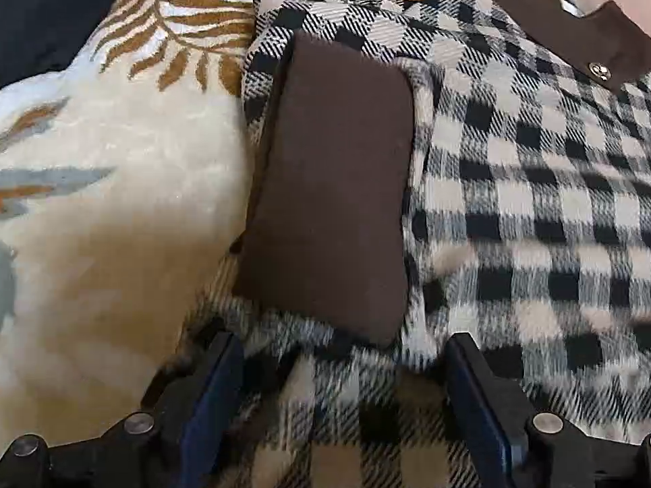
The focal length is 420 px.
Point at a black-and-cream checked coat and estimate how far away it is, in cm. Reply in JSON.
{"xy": [583, 201], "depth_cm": 15.2}
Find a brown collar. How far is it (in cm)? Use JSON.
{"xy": [563, 18], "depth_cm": 25.8}
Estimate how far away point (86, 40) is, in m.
0.186
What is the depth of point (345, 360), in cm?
12.0
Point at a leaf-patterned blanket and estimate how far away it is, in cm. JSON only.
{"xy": [32, 201], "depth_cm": 12.6}
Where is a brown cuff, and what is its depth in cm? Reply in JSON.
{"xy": [335, 186], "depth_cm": 12.6}
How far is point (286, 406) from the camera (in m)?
0.105
